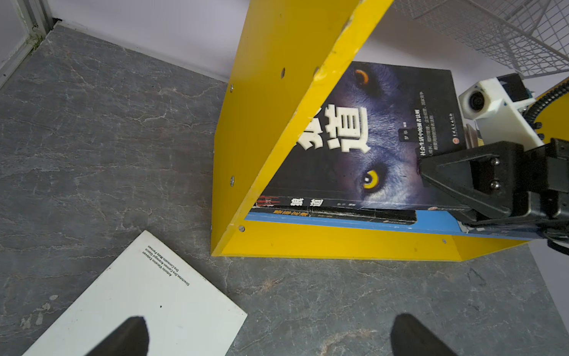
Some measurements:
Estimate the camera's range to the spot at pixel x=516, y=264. It's 62.7 centimetres away.
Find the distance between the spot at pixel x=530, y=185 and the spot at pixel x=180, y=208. My estimate is 38.7 centimetres.
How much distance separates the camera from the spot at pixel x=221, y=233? 29.4 centimetres or so.
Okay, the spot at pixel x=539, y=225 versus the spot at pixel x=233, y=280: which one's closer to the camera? Going with the spot at pixel x=539, y=225.
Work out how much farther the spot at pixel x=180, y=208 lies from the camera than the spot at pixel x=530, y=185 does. About 13.1 centimetres further away.
